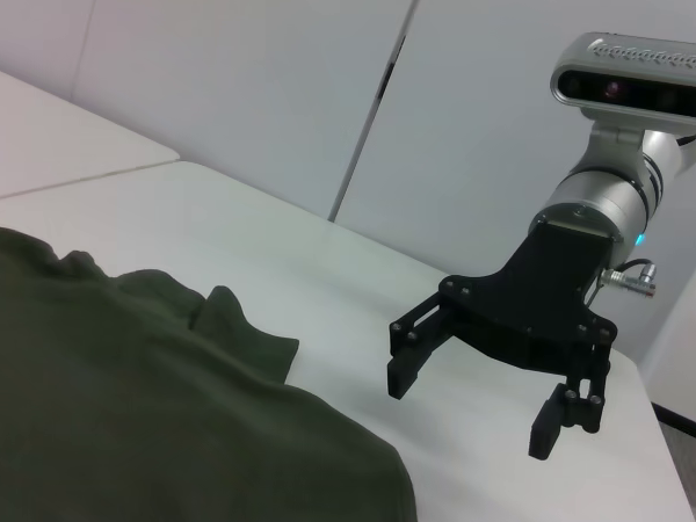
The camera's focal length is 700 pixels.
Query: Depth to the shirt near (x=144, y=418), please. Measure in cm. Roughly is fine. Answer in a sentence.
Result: The distance between the lens and the shirt near (x=144, y=418) is 37cm.
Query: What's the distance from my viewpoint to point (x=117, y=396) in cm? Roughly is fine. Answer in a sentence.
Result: Relative to the camera, point (x=117, y=396) sits at a depth of 38cm.
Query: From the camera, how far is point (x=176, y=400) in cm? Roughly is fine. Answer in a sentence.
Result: From the viewpoint of this photo, point (x=176, y=400) is 39cm away.
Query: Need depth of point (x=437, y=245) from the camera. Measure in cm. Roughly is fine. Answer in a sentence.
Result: Relative to the camera, point (x=437, y=245) sits at a depth of 84cm.
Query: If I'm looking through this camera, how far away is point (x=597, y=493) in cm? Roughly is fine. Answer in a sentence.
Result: As far as I can tell, point (x=597, y=493) is 49cm from the camera.
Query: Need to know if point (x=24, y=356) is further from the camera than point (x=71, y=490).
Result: Yes
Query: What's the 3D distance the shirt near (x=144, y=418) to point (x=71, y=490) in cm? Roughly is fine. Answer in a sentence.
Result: A string stretched from the shirt near (x=144, y=418) to point (x=71, y=490) would measure 6cm.
